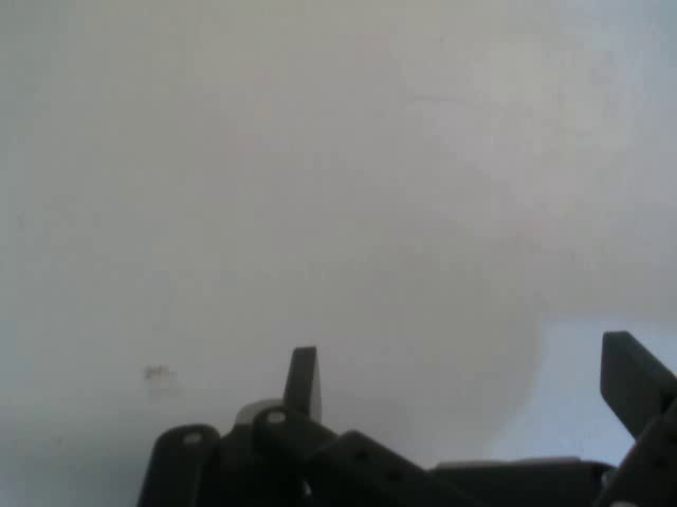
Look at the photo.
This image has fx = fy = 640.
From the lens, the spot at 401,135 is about 31cm away.
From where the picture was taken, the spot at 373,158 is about 31cm away.
